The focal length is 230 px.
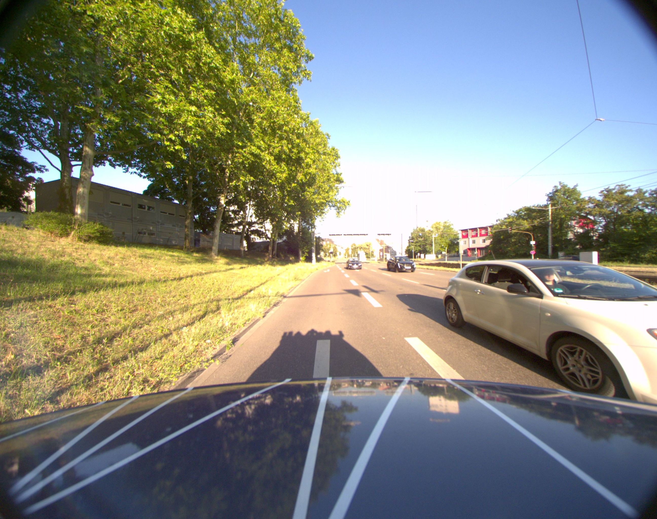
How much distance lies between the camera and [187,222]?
2657cm

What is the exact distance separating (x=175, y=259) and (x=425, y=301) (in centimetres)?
1456

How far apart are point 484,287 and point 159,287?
9.86 meters

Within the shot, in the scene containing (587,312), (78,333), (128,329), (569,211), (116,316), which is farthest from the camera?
(569,211)

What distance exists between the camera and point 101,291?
21.0 feet

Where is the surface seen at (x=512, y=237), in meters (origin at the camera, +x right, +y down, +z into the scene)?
(39.34, -5.20, 49.73)

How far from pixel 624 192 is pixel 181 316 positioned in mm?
56853

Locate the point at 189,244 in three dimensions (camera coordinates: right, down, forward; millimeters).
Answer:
(-16195, -1998, 26713)

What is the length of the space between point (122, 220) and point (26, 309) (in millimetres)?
25433

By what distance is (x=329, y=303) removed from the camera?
8570 millimetres

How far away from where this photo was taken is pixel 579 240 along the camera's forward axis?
39.3m

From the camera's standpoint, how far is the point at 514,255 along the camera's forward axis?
50.0m

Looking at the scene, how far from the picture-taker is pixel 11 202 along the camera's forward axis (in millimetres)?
18636

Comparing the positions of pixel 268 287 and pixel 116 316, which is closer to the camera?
pixel 116 316

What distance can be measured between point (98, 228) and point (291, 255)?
1784 inches

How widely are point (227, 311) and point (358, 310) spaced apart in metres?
3.98

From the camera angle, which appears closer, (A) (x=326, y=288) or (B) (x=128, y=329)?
(B) (x=128, y=329)

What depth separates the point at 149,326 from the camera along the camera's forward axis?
5.20 metres

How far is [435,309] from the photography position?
7251 mm

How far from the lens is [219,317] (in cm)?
635

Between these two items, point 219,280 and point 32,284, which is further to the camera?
point 219,280

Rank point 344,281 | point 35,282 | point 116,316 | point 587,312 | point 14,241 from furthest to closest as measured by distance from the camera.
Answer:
1. point 344,281
2. point 14,241
3. point 35,282
4. point 116,316
5. point 587,312

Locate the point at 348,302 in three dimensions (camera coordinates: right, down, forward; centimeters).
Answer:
(70, 153, 880)
